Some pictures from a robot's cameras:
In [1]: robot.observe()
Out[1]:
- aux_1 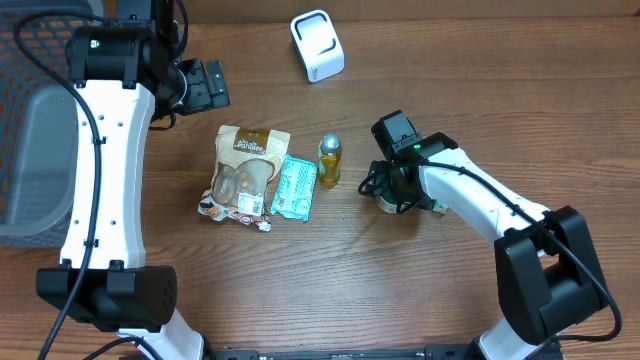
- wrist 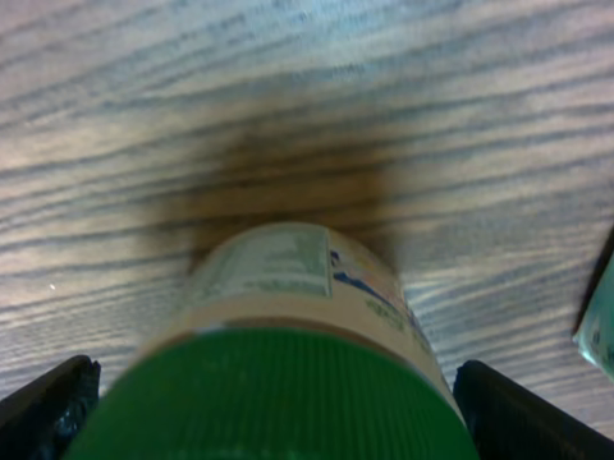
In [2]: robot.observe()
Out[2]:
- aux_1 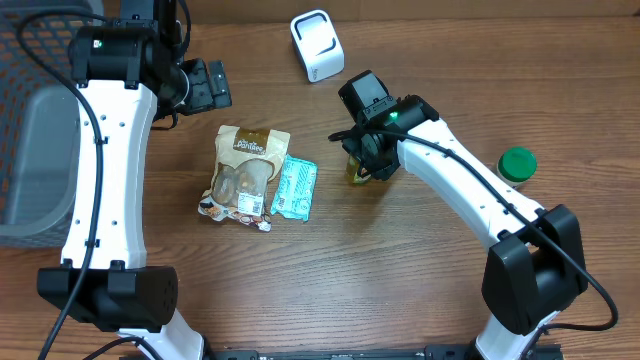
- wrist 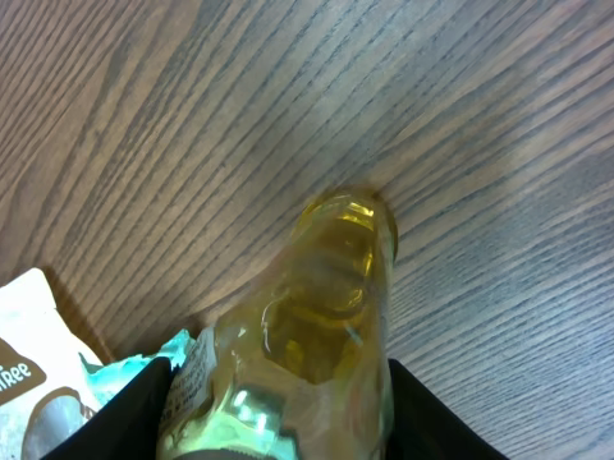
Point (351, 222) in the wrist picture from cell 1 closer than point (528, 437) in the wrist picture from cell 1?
No

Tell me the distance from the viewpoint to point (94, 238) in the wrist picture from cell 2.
22.6 cm or so.

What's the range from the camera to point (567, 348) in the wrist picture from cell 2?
It's 18.7 cm away.

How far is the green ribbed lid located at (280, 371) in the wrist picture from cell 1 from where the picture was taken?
Depth: 6.1 cm.

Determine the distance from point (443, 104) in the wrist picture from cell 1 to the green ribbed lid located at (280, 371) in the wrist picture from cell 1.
Somewhere around 8.3 cm.

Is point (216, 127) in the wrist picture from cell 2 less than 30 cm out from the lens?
Yes

